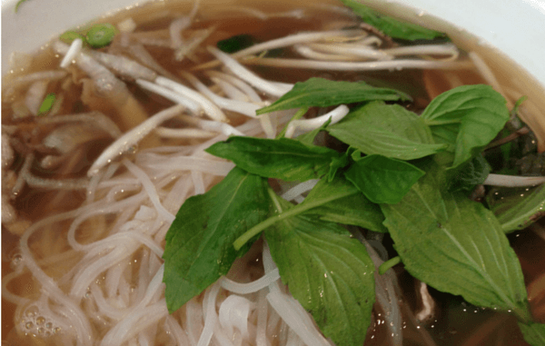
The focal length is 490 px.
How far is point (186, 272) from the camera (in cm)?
14.7
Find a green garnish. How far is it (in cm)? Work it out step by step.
Pixel: (455, 244)
Edges: (404, 197), (530, 317)
Apparent size = sqrt((530 - 404)^2 + (317 - 197)^2) = 174 px
True size ≈ 5.3 cm
Distance = focal length * true size / apparent size = 490 * 5.3 / 174 = 14.9 cm
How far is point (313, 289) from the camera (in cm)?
14.4
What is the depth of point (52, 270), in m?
0.172
